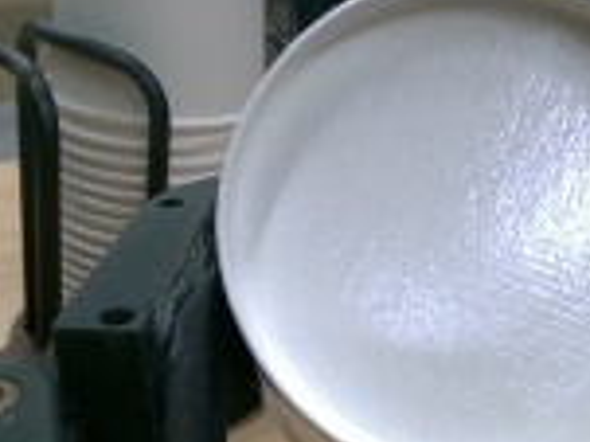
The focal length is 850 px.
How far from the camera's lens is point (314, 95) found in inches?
3.76

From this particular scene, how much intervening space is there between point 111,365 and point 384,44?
0.047 meters

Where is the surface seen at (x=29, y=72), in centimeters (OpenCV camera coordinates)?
(-7.0, -4.0, 23.5)

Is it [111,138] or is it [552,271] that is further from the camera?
[111,138]

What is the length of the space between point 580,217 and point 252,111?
0.038m

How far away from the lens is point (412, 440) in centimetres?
8.5

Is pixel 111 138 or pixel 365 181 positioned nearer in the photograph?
pixel 365 181

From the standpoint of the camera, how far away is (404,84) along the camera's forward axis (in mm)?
96

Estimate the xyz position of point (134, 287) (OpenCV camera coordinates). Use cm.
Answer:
(-1.5, 0.6, 8.1)

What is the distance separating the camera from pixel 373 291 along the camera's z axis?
3.60 inches

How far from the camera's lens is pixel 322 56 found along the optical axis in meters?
0.096

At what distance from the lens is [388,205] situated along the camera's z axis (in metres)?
0.094

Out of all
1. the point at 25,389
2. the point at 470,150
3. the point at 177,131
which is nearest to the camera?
the point at 25,389

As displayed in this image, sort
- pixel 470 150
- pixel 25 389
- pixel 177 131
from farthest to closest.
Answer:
pixel 177 131
pixel 470 150
pixel 25 389

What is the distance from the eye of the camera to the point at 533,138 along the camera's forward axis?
0.094 metres

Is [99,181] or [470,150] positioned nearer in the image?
[470,150]

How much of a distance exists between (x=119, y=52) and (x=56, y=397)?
192 mm

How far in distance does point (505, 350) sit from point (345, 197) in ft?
0.079

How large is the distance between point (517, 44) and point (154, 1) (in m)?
0.176

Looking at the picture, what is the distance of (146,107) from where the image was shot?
258 millimetres

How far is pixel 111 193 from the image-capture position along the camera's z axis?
0.272 metres

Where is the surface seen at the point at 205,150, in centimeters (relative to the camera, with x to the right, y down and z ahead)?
(-2.7, -2.2, 27.1)

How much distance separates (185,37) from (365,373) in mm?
189
